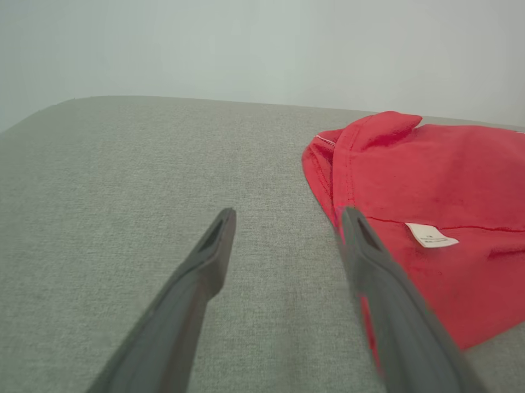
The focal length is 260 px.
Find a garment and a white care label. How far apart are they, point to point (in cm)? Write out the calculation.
Garment: pixel (514, 192), depth: about 23.7 cm
White care label: pixel (429, 236), depth: about 19.8 cm
Difference across the image: about 10.8 cm
Depth difference = 23.7 - 19.8 = 3.9 cm
Total distance = sqrt(difference across the image^2 + depth difference^2) = sqrt(10.8^2 + 3.9^2) = 11.5 cm
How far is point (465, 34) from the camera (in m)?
0.553
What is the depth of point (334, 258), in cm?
19.7
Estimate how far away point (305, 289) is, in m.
0.179
